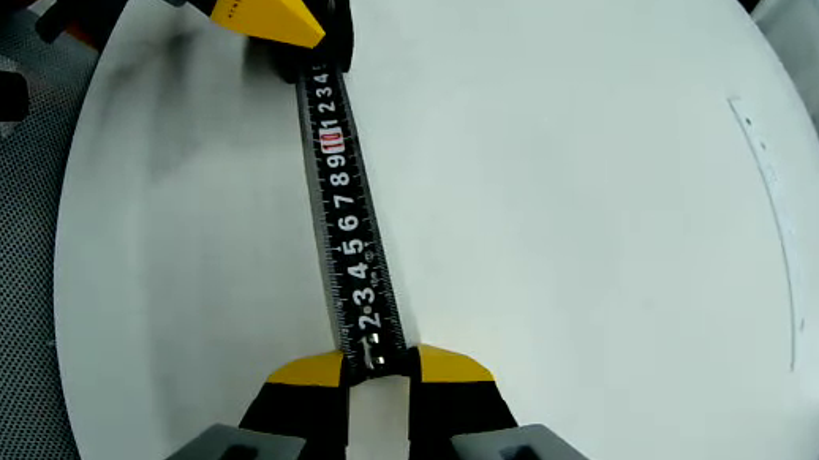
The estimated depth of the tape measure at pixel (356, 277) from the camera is 11.8 centimeters.
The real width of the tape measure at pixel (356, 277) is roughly 2.3 centimeters.
